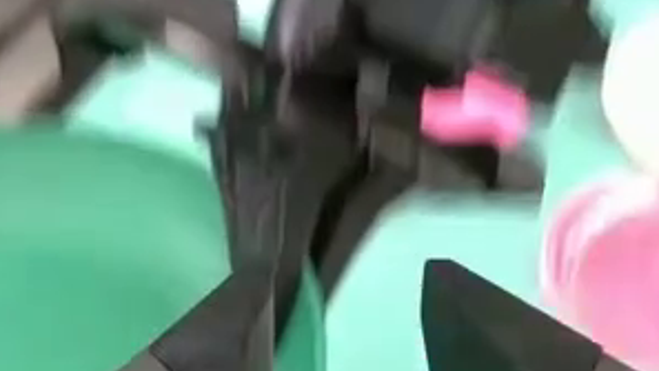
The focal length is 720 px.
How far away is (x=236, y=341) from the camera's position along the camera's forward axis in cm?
7.5

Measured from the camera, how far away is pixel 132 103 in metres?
0.541

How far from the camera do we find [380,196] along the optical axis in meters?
0.230

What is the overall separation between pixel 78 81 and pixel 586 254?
39.7 cm

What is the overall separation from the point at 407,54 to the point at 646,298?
25.0 centimetres

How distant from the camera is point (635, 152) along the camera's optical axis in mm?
486

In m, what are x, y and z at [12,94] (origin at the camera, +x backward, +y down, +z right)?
(-2.242, -0.294, -1.026)

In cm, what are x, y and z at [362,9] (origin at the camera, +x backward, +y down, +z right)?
(-21.9, -5.4, 1.0)

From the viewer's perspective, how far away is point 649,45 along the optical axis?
573 mm

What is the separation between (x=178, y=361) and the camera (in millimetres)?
71

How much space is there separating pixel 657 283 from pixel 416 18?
0.855ft

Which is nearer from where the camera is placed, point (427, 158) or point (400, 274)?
point (427, 158)

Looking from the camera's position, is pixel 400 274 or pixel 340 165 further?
pixel 400 274

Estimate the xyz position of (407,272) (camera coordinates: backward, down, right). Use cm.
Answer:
(-41.1, 4.8, 4.3)

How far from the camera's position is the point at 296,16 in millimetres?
213

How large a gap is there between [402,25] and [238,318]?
151 mm

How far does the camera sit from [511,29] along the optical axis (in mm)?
202

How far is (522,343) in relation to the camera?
0.079 meters

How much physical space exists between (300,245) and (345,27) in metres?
0.068

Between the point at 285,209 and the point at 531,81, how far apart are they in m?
0.081
